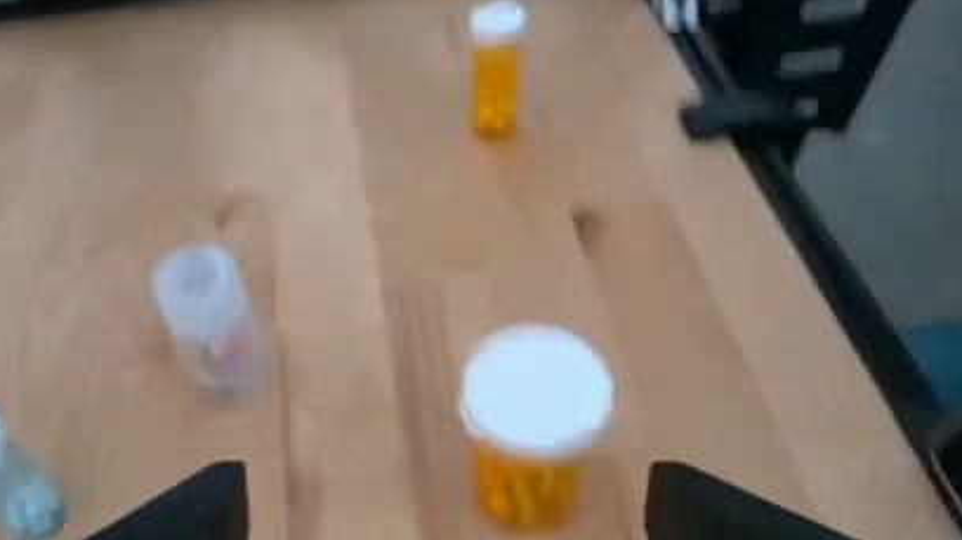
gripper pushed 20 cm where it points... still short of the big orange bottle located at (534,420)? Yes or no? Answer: no
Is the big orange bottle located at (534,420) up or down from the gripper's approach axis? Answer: down
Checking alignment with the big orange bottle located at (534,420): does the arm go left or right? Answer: right
